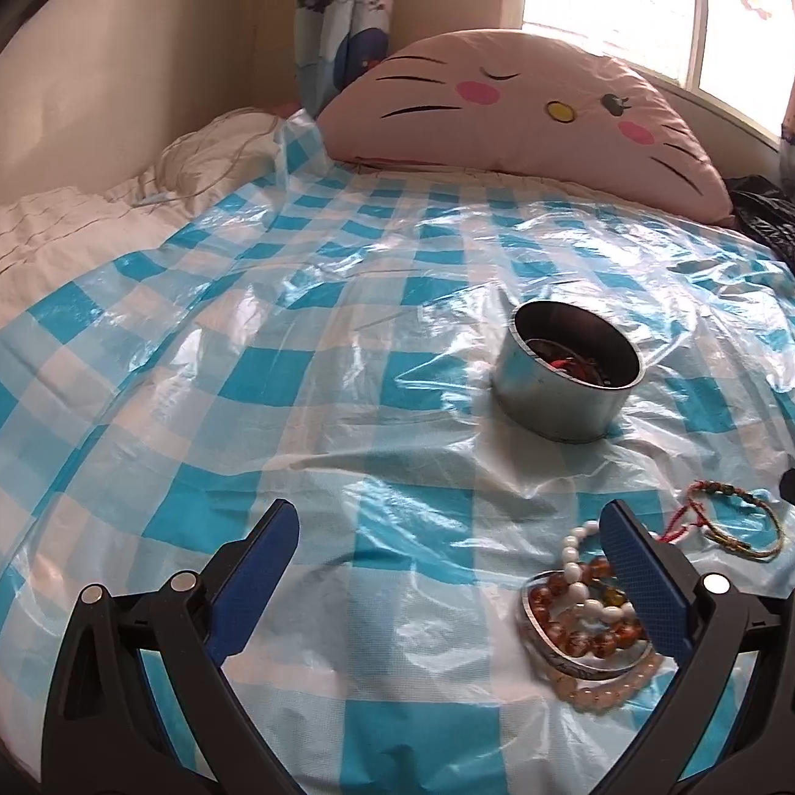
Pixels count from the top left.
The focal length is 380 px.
Out of the round metal tin located at (565, 380) and the large pink cat-face pillow located at (510, 116), closest to the camera is the round metal tin.
Edge to edge, the round metal tin located at (565, 380) spans 86 mm.
